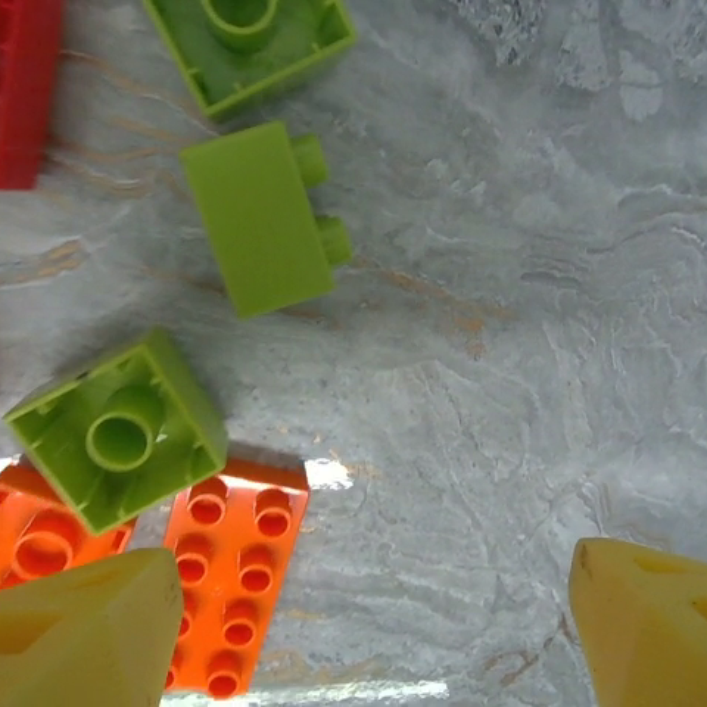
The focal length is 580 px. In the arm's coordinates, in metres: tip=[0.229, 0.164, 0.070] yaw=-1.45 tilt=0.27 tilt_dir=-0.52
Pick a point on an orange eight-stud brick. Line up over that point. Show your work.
Orange eight-stud brick: at (236, 582)
Going straight down, the gripper lands at: (336, 440)
Error right in the picture ≈ -0.027 m
Error up in the picture ≈ -0.032 m
Picture right, in the arm's axes = (cos(yaw), sin(yaw)) = (cos(-1.45), sin(-1.45)) = (0.121, -0.993)
Picture up, in the arm's axes = (-sin(yaw), cos(yaw)) = (0.993, 0.121)
Move = error right × picture right + error up × picture up = -0.027 × (0.121, -0.993) + (-0.032) × (0.993, 0.121) = (-0.035, 0.023) m
Target = tip + move = (0.229, 0.164) + (-0.035, 0.023) = (0.194, 0.187) m
Distance to move = √((-0.035)² + 0.023²) = 0.042 m
Lined up to begin with (within 0.02 m)? 0.042 ≥ 0.02, so no
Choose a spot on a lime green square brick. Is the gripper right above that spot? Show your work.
Lime green square brick: at (118, 427)
Going straight down, the gripper lands at: (336, 440)
Error right in the picture ≈ -0.048 m
Error up in the picture ≈ 0.014 m
Picture right, in the arm's axes = (cos(yaw), sin(yaw)) = (cos(-1.45), sin(-1.45)) = (0.121, -0.993)
Picture up, in the arm's axes = (-sin(yaw), cos(yaw)) = (0.993, 0.121)
Move = error right × picture right + error up × picture up = -0.048 × (0.121, -0.993) + 0.014 × (0.993, 0.121) = (0.008, 0.049) m
Target = tip + move = (0.229, 0.164) + (0.008, 0.049) = (0.237, 0.213) m
Distance to move = √(0.008² + 0.049²) = 0.050 m
Lined up (within 0.02 m)? 0.050 ≥ 0.02, so no
